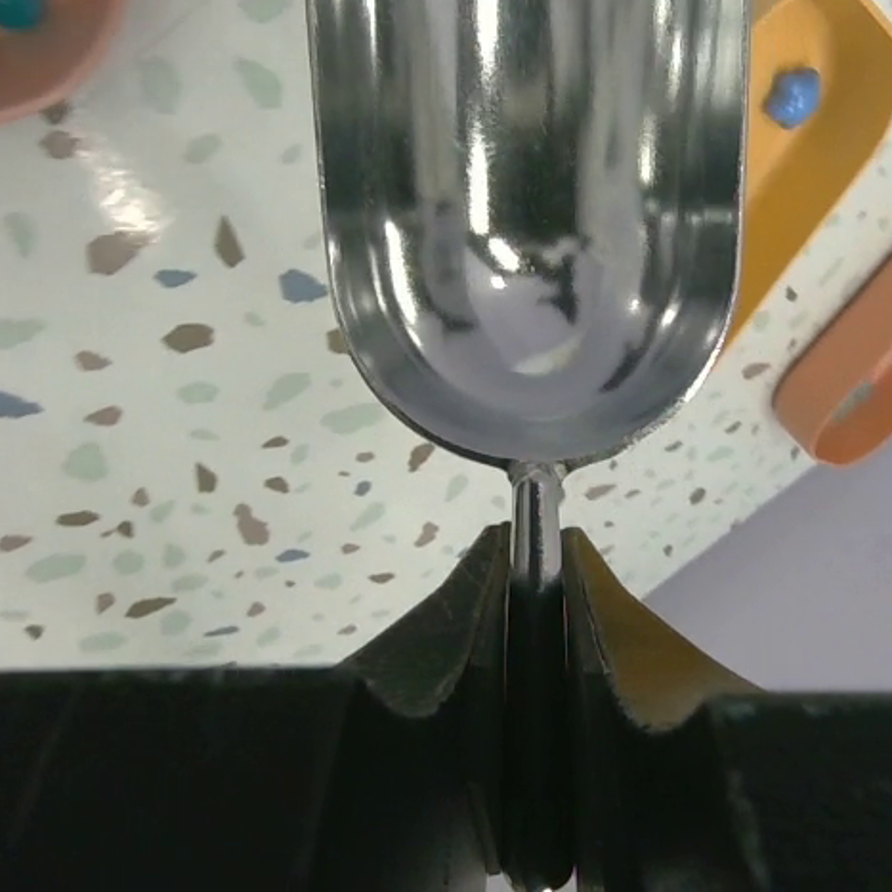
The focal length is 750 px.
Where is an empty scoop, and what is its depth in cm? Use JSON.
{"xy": [528, 205], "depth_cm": 13.0}
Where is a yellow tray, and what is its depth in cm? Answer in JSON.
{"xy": [843, 62], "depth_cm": 29.6}
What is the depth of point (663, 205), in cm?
13.9
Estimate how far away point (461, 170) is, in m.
0.126
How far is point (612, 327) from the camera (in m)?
0.141
